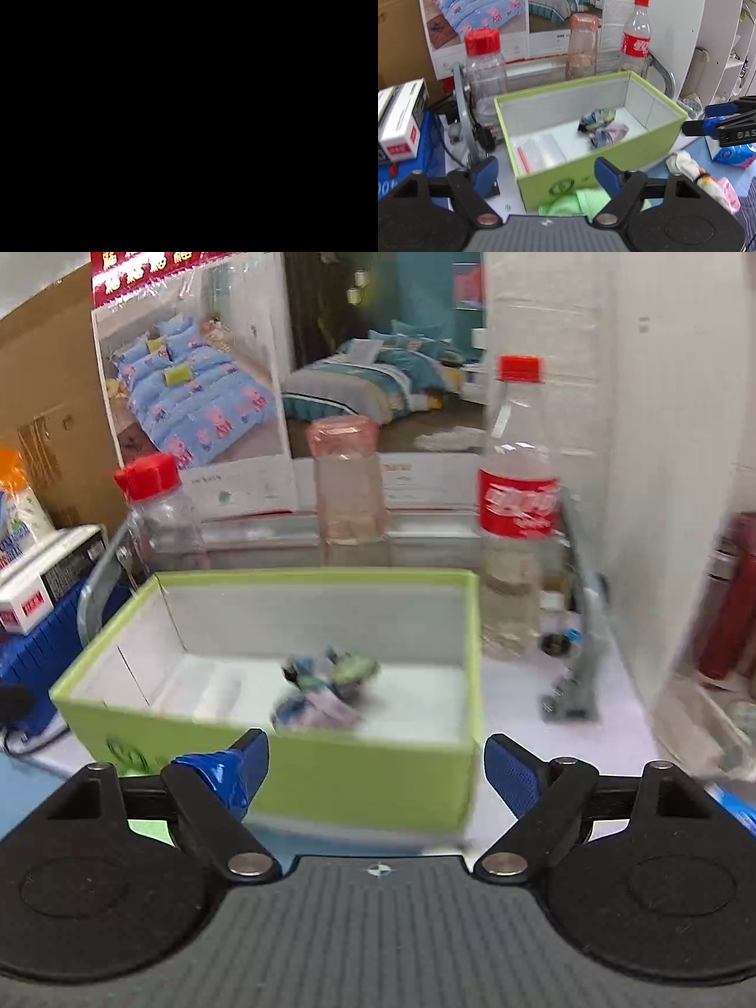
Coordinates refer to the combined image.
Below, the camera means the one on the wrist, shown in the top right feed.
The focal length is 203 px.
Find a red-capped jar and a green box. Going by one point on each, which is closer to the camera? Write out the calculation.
Red-capped jar: at (485, 71), depth ≈ 29.8 cm
Green box: at (576, 175), depth ≈ 23.7 cm
Depths: 23.7 < 29.8
Closer to the camera: green box
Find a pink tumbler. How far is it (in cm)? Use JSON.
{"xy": [581, 49], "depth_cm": 35.2}
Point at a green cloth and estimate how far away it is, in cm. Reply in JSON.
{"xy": [569, 202], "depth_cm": 22.9}
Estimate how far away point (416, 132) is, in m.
0.24
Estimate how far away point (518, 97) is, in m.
0.33
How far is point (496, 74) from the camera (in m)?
0.31
